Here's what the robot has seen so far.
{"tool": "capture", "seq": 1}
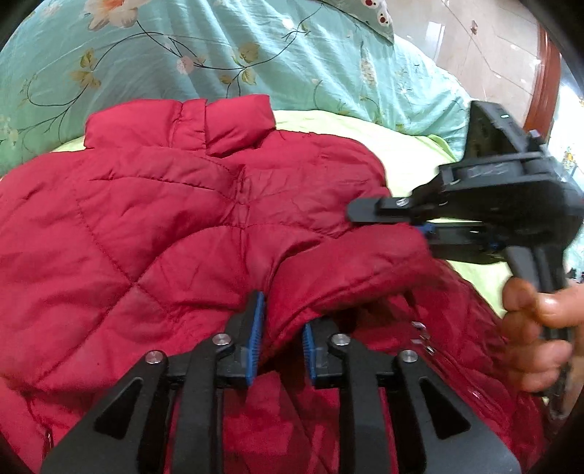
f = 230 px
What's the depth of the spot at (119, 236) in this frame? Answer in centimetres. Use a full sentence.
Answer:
Along the camera's viewing axis, the spot at (119, 236) is 11.5 centimeters out.
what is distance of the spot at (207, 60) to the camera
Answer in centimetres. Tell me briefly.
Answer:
The spot at (207, 60) is at a depth of 25.6 centimeters.
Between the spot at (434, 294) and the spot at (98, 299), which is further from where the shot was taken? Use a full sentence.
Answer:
Given the spot at (98, 299) and the spot at (434, 294), the farther one from the lens is the spot at (434, 294).
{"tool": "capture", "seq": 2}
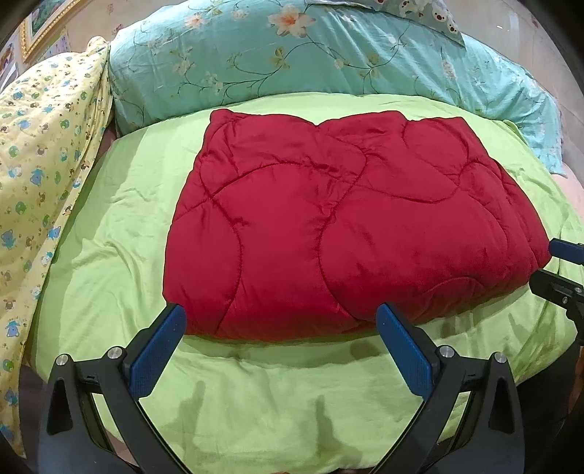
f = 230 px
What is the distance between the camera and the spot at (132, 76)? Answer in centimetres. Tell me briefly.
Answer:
The spot at (132, 76) sits 41.2 centimeters from the camera.
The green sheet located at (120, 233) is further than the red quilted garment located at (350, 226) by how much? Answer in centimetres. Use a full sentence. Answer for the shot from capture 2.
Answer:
The range offset of the green sheet located at (120, 233) beyond the red quilted garment located at (350, 226) is 14.8 centimeters.
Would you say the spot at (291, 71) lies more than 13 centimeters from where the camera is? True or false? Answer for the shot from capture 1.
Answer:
true
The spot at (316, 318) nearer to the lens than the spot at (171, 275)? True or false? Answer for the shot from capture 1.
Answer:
true
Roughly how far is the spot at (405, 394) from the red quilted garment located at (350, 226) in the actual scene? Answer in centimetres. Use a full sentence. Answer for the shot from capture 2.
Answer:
The estimated distance from the red quilted garment located at (350, 226) to the spot at (405, 394) is 18.1 centimeters.
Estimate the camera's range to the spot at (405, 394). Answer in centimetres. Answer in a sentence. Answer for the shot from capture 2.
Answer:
The distance between the camera and the spot at (405, 394) comes out to 16.1 centimeters.
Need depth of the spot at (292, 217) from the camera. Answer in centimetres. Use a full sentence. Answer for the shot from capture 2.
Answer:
As far as I can tell, the spot at (292, 217) is 18.4 centimeters from the camera.
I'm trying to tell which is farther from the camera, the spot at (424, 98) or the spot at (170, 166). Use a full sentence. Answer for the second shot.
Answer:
Out of the spot at (424, 98) and the spot at (170, 166), the one further from the camera is the spot at (424, 98).
